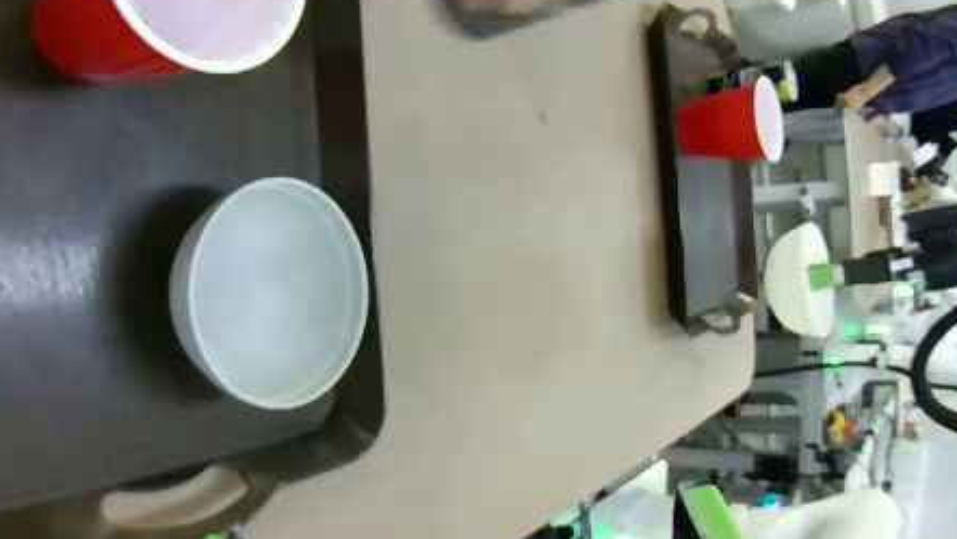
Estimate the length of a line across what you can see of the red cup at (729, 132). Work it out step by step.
True span ≈ 8.2 cm
Edge pixels: (729, 91), (729, 159)
Span in pixels = 159 - 91 = 68 px
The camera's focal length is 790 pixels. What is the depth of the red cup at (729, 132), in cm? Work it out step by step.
Distance = focal length × true span / span in pixels = 790 × 8.2 / 68 = 95.3 cm
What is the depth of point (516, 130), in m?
0.678
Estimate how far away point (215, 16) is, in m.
0.343
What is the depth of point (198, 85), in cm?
42.1
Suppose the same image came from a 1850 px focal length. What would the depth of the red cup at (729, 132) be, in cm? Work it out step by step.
Distance = focal length × true span / span in pixels = 1850 × 8.2 / 68 = 223.1 cm
